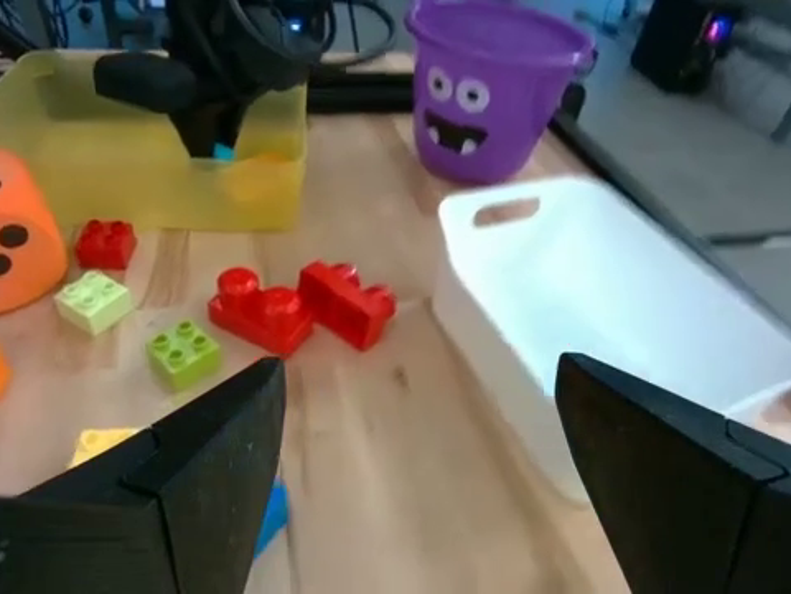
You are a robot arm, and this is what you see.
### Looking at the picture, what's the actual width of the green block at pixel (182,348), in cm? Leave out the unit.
3.6

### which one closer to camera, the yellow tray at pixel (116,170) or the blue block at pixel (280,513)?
blue block

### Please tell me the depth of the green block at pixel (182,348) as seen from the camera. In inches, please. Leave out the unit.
12.4

